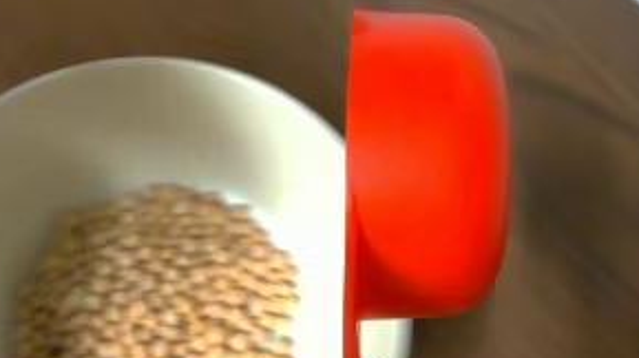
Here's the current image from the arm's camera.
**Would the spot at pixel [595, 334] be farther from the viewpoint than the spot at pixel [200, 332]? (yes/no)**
Yes.

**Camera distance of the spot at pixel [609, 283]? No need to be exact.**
Around 0.35 meters.

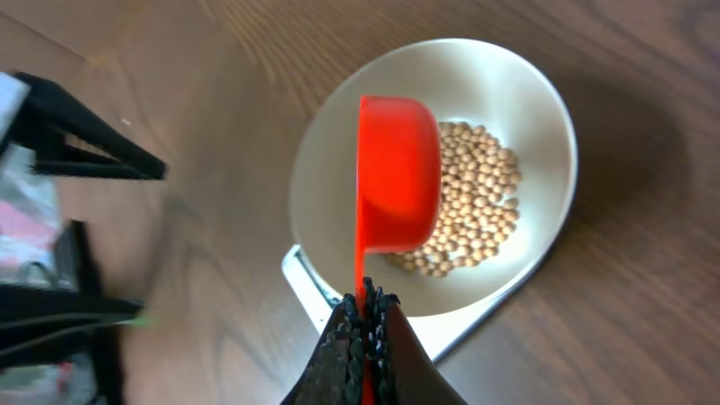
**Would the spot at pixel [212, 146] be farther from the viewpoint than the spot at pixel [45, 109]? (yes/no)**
Yes.

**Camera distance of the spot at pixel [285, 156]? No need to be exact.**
Around 0.41 meters.

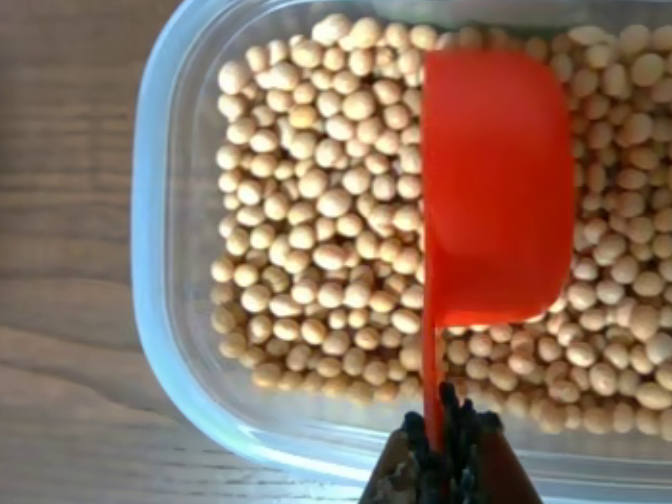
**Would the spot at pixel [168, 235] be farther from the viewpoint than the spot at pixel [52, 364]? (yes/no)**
No.

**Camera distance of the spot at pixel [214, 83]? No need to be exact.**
Around 0.15 meters.

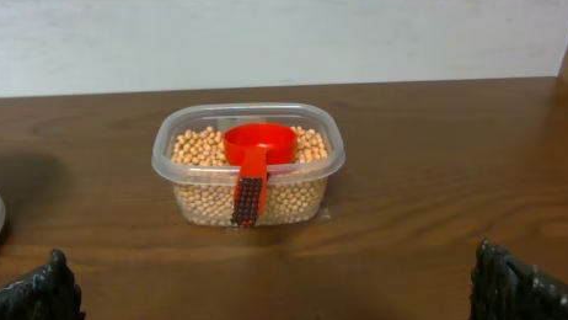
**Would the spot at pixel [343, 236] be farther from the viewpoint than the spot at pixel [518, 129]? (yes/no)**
No.

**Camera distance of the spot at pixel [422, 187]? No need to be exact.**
Around 0.40 meters.

